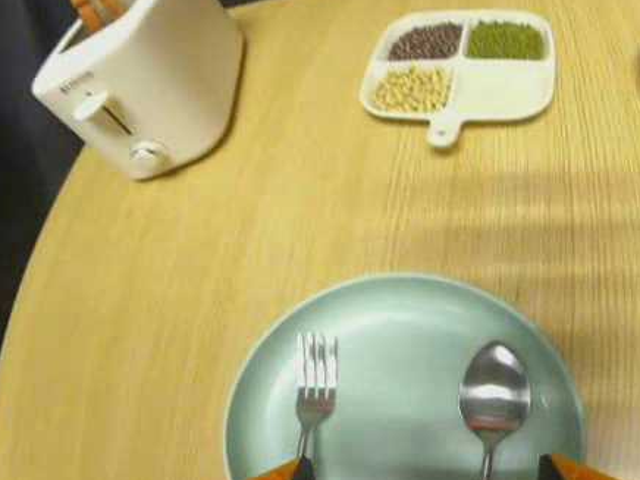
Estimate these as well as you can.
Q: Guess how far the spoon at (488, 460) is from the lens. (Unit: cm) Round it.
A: 22cm
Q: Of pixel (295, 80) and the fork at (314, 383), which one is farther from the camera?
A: pixel (295, 80)
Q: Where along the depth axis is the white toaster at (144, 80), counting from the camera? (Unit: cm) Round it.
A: 37cm
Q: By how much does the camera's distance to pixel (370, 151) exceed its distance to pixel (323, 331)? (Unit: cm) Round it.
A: 9cm
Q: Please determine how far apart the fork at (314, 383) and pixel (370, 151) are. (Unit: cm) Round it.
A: 22cm
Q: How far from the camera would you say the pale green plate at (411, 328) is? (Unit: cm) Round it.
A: 28cm
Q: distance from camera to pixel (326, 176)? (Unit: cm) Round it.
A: 39cm
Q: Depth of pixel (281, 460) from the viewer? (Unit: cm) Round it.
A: 27cm
